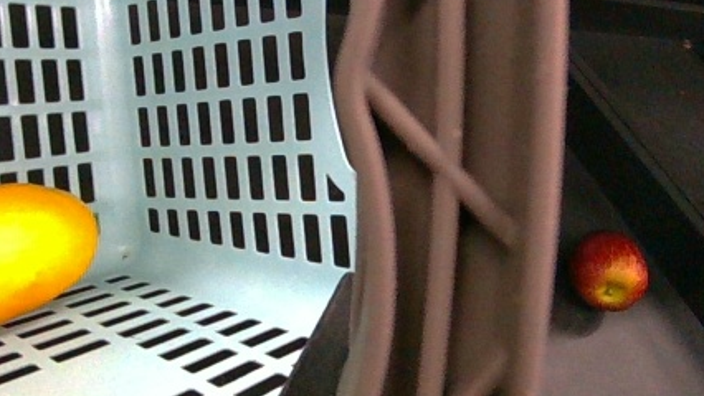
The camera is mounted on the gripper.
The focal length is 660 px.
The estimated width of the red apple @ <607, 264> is 8.2 centimetres.
